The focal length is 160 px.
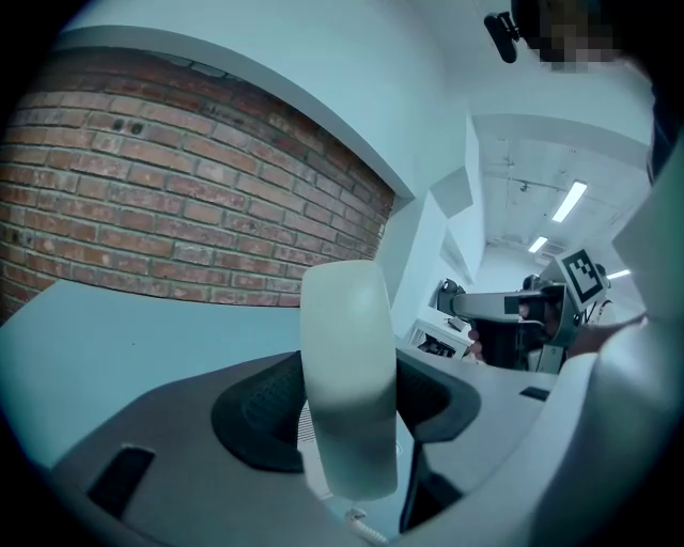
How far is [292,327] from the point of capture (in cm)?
48.4

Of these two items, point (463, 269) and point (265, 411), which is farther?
point (463, 269)

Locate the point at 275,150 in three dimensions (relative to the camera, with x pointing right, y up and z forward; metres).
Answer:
(-0.215, 0.380, 0.410)

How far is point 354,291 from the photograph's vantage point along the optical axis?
83 millimetres

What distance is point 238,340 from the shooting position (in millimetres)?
337

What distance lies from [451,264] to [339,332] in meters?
2.536

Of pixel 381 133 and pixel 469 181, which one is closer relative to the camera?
pixel 381 133

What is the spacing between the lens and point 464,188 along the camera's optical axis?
709 mm

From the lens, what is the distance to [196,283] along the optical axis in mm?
373

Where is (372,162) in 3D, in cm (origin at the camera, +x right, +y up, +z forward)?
(11.3, 44.0, 57.2)

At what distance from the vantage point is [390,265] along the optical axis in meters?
0.803

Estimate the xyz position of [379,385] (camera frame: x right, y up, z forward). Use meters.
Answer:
(0.018, -0.058, 0.072)

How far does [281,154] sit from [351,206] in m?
0.345

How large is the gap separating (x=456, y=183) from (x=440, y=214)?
22.2cm

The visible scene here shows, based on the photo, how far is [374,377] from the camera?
0.073m

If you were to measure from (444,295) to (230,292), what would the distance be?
2.108 m

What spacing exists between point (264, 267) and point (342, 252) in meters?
0.338

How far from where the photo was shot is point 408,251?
74.2 cm

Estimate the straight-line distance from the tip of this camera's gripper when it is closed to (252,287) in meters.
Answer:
0.498

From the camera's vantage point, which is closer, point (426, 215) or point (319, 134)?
point (319, 134)

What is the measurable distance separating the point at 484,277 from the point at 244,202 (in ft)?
20.424

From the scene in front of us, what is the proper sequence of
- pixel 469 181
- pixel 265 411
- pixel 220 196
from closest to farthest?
pixel 265 411 < pixel 220 196 < pixel 469 181

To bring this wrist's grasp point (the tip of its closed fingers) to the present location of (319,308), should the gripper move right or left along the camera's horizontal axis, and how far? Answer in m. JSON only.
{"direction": "left", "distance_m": 0.021}

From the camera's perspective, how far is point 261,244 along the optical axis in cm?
47.8

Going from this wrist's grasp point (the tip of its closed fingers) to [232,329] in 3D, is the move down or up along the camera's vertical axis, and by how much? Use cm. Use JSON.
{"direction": "down", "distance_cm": 9.8}

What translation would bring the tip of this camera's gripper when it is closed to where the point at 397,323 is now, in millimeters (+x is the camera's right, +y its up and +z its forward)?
(282, -229, 734)

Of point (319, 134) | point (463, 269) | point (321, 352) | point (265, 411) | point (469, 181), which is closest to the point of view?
point (265, 411)
